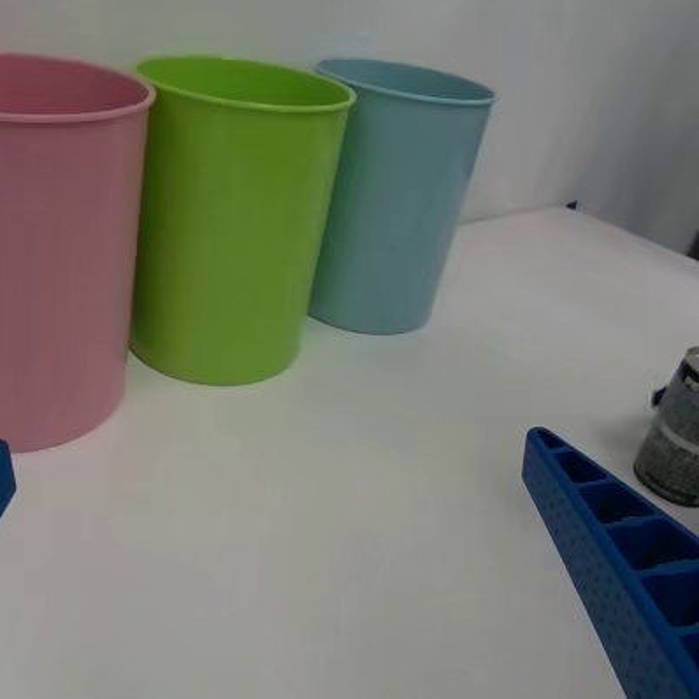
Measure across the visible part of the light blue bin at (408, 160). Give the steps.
Actual size ≈ 26.1 cm
Edges: (397, 332), (407, 65)
Size in pixels = √((407 - 397)² + (332 - 65)²) = 267 px
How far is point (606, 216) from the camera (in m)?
1.182
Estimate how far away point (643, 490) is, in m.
0.475
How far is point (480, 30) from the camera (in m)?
0.787
